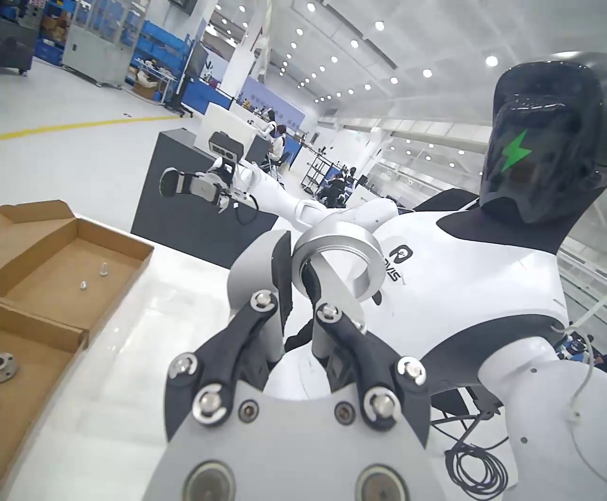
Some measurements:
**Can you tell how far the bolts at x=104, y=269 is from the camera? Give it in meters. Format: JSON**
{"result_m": 0.592}

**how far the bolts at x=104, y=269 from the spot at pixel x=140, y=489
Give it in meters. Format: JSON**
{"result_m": 0.509}

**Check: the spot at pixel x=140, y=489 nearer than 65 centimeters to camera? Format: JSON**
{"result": true}

